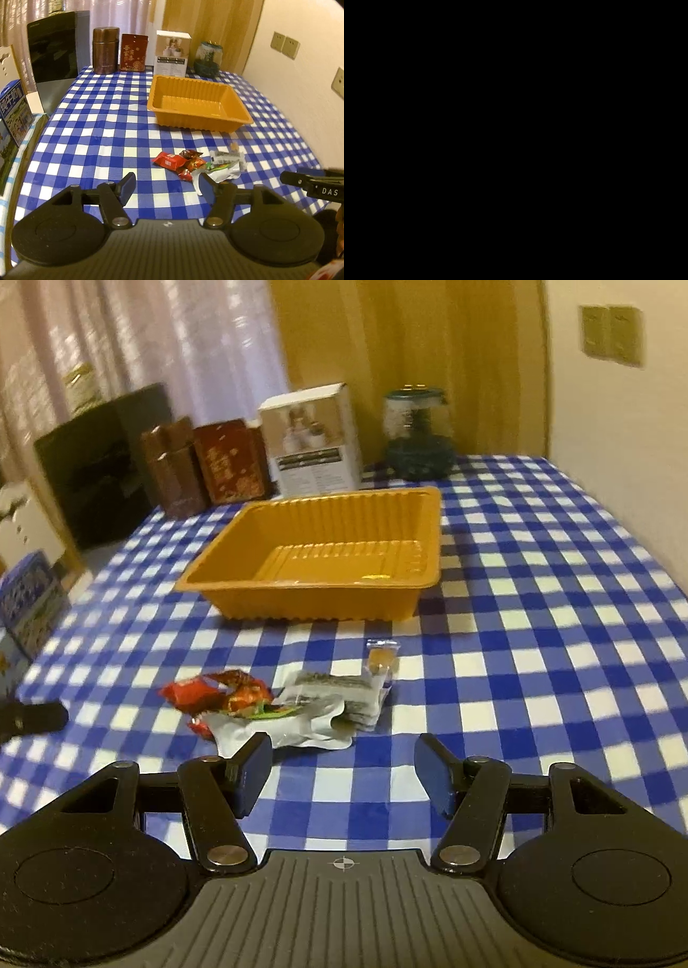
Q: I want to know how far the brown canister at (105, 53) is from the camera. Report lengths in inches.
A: 21.2
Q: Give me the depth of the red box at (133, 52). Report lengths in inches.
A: 22.7
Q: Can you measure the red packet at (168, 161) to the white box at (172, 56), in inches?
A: 17.9
